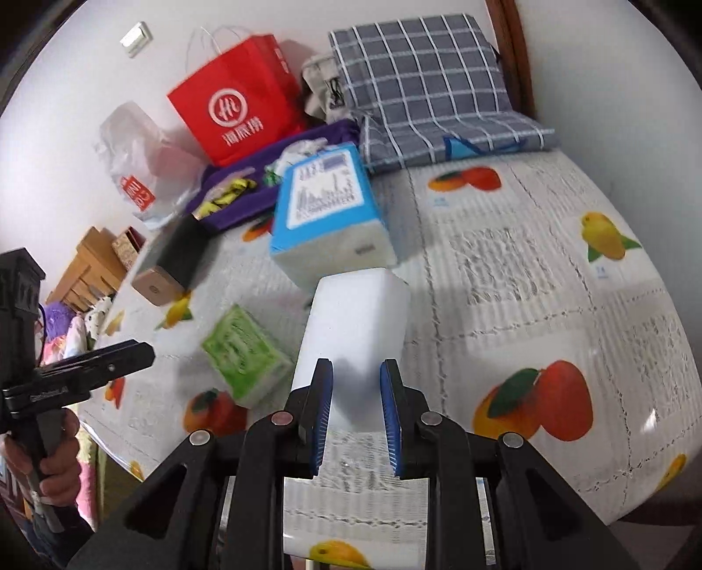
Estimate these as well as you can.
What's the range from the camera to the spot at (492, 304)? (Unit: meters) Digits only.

0.175

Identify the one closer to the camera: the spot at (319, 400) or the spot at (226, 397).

spot at (319, 400)

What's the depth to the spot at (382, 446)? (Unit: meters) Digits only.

0.147

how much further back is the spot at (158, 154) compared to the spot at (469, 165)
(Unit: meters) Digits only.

0.125

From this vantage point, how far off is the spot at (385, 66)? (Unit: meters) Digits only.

0.308

